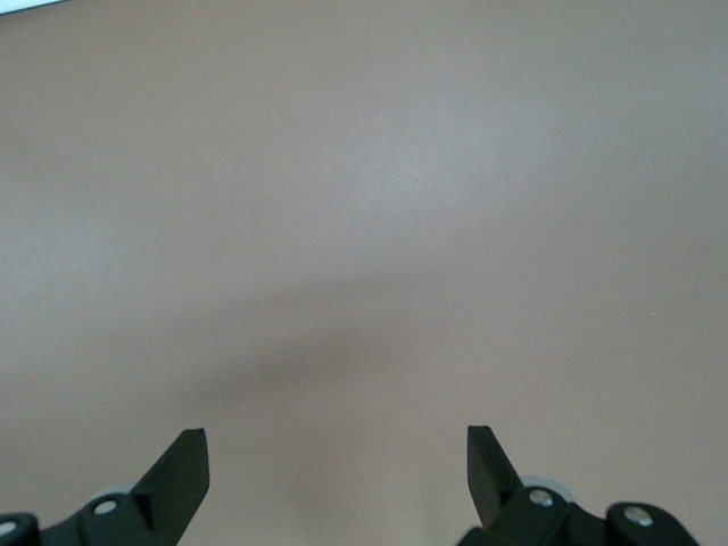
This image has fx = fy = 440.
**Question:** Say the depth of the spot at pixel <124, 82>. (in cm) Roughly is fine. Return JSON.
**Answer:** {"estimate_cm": 59}

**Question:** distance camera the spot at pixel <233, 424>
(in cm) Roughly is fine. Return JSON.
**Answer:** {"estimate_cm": 65}

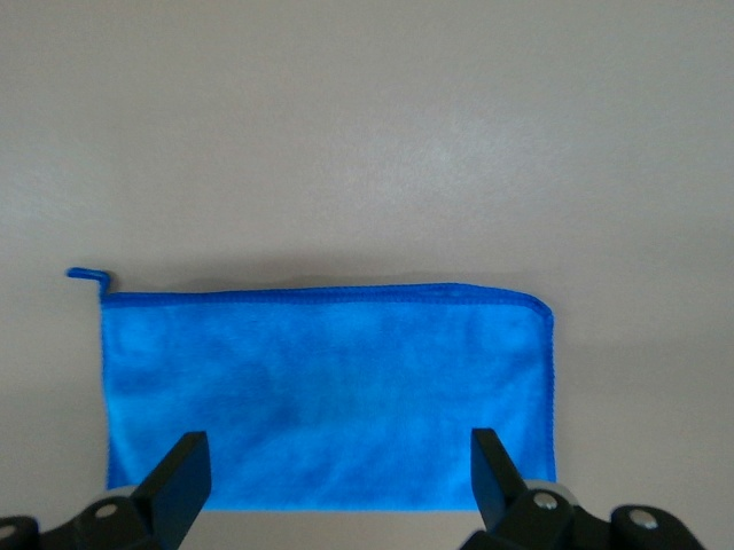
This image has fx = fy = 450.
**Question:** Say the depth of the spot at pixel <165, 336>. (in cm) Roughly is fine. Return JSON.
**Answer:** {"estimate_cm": 27}

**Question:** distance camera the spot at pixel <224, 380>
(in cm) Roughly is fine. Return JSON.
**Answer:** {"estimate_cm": 27}

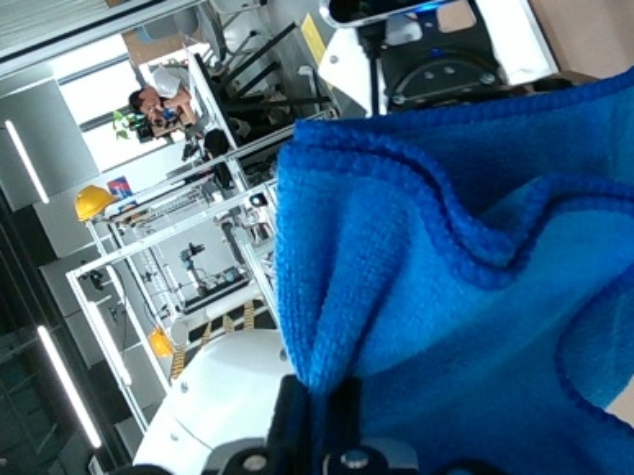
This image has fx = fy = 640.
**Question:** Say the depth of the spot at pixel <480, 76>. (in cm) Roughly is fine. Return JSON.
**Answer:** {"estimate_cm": 33}

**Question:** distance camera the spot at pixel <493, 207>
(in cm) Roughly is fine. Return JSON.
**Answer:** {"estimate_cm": 15}

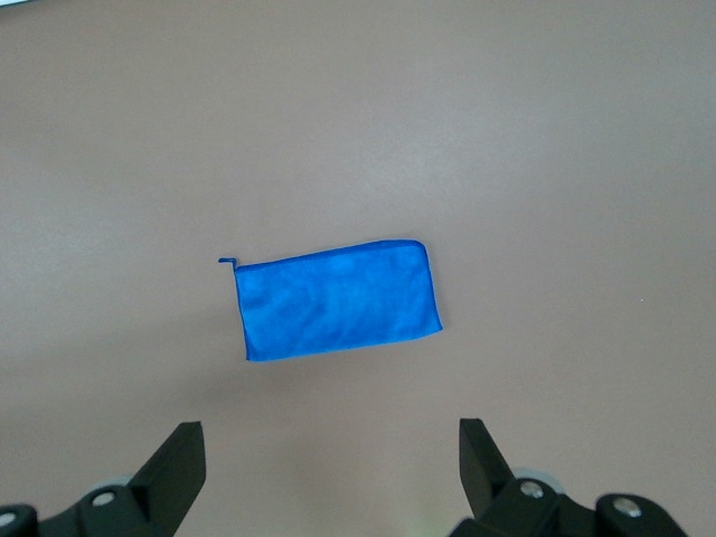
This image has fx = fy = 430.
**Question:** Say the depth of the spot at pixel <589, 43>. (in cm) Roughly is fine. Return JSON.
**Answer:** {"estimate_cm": 60}

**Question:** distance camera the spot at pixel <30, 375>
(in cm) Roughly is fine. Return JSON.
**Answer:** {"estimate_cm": 66}

